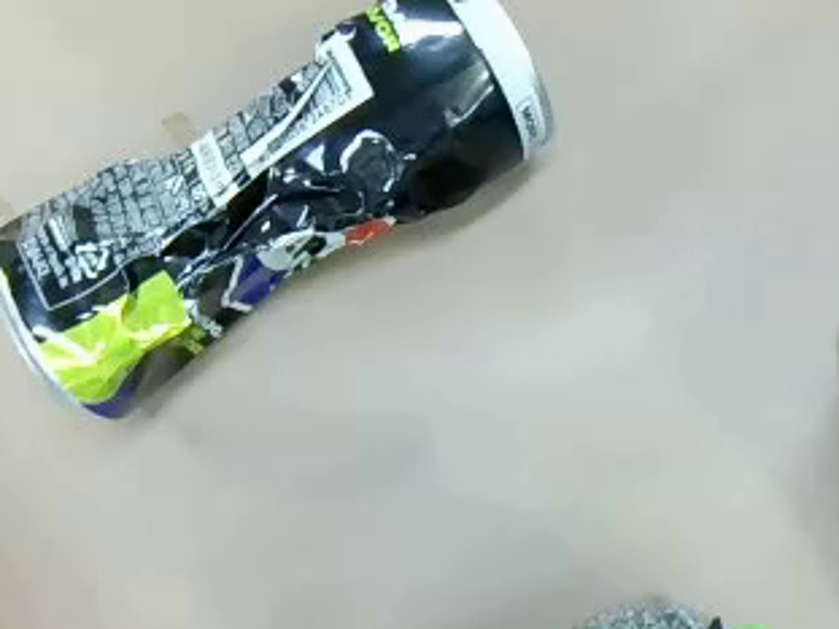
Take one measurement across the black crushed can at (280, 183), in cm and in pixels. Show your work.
Actual size: about 13.1 cm
Edge pixels: (19, 350), (517, 32)
Size in pixels = sqrt((517 - 19)^2 + (350 - 32)^2) = 591 px
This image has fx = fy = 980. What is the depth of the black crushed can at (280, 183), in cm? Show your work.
Depth = focal length * actual size / size in pixels = 980 * 13.1 / 591 = 21.7 cm
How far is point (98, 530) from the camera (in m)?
0.257
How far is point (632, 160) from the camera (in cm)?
24.5
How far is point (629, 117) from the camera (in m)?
0.246
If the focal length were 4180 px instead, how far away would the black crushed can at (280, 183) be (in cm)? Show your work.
Depth = focal length * actual size / size in pixels = 4180 * 13.1 / 591 = 92.7 cm
